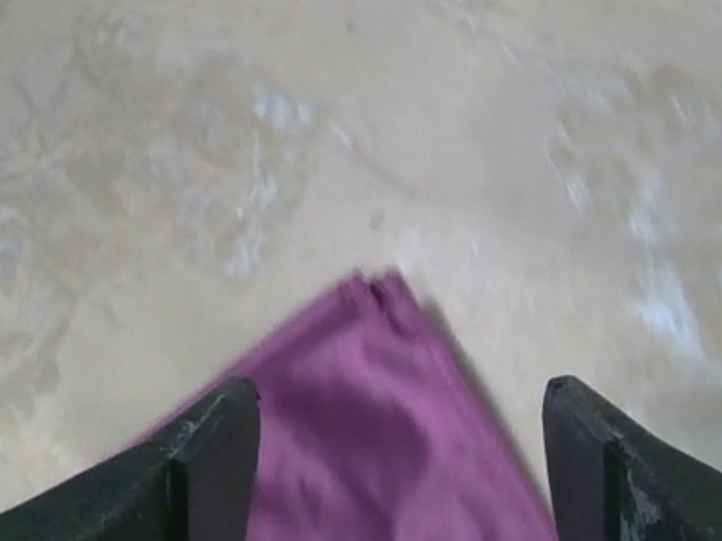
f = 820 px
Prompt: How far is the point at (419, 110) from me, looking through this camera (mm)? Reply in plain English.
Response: Its depth is about 287 mm.

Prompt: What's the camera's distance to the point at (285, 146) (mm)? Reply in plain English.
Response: About 313 mm from the camera.

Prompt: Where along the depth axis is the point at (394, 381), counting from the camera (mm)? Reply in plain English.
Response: About 283 mm.

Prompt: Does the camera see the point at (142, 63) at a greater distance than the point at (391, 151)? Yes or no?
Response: yes

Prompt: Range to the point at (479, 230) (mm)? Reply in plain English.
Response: It's about 274 mm away.

